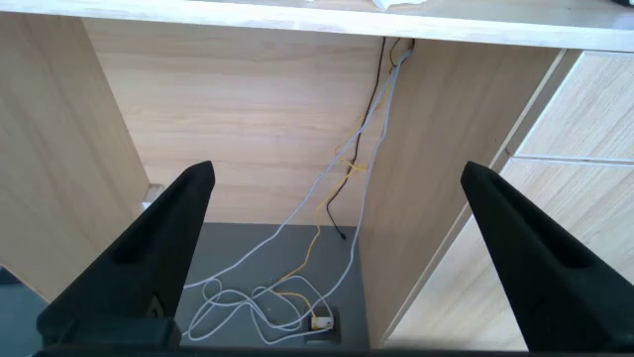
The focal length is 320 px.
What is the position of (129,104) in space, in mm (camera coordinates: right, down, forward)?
(-500, -211, 876)

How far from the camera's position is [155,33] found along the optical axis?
74.7 cm

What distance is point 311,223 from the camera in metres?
1.24

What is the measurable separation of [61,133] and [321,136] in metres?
0.60

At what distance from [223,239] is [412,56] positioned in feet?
2.83

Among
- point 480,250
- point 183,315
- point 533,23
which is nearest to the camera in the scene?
point 533,23

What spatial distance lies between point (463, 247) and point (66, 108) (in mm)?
810

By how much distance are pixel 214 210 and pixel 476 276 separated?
0.89 m

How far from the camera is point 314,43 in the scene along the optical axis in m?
0.76

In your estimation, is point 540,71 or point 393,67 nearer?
point 540,71

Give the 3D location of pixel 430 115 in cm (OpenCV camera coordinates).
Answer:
(20.4, -12.5, 60.7)

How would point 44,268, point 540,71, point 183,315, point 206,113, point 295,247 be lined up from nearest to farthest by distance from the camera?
point 540,71
point 44,268
point 206,113
point 183,315
point 295,247

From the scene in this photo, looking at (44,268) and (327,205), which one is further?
(327,205)

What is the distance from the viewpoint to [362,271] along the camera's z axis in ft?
3.71

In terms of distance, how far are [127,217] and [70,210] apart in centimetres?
22.8

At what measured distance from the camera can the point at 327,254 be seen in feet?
3.83

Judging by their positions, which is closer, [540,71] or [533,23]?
[533,23]

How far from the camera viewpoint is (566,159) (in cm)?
36.9

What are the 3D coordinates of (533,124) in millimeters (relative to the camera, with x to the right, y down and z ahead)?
(222, -62, 344)

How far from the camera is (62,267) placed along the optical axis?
71.2cm

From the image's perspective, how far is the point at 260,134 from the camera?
946mm

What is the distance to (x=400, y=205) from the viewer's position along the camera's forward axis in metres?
0.76

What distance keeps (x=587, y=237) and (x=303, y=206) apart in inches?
32.15
